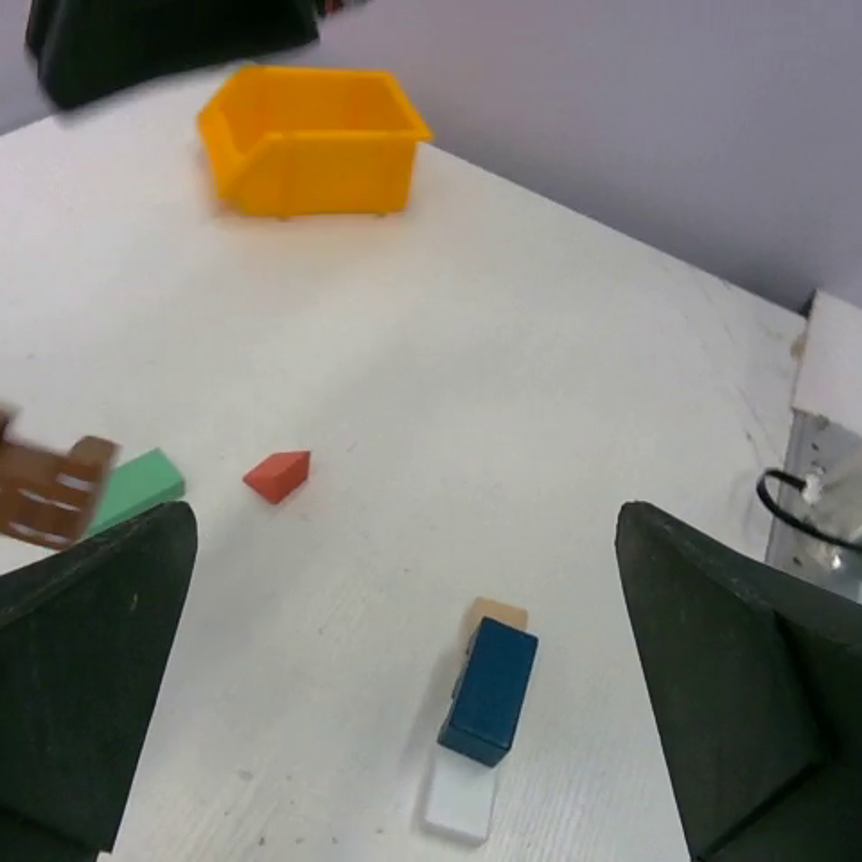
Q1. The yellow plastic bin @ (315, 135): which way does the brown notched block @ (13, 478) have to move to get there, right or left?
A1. right

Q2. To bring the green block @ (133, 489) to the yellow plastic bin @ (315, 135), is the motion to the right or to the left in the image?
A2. right

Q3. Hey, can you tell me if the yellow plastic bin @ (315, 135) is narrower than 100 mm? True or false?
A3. False

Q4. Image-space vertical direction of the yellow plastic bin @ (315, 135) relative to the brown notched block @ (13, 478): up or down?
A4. up

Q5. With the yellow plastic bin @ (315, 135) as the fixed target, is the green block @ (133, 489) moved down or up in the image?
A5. up

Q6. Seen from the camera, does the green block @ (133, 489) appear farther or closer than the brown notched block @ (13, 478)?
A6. farther

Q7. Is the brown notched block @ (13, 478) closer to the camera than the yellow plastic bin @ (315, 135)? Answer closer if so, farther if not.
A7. closer

